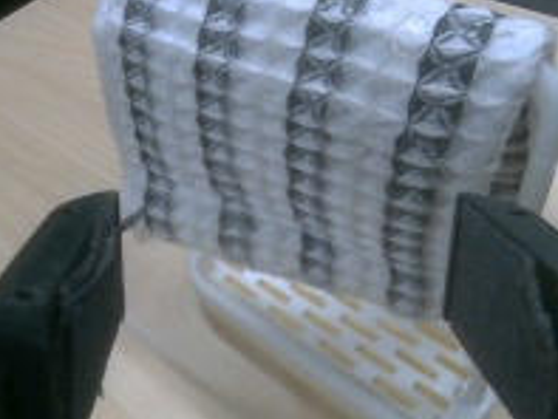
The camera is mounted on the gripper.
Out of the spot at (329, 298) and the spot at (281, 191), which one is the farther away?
the spot at (329, 298)
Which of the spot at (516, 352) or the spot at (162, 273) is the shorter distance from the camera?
the spot at (516, 352)
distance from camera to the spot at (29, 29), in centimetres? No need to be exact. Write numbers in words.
fifty-four centimetres
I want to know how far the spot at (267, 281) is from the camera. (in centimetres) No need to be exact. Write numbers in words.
thirty-three centimetres
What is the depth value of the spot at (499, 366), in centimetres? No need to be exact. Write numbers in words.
nine centimetres
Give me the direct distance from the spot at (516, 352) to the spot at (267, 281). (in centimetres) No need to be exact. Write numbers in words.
twenty-five centimetres
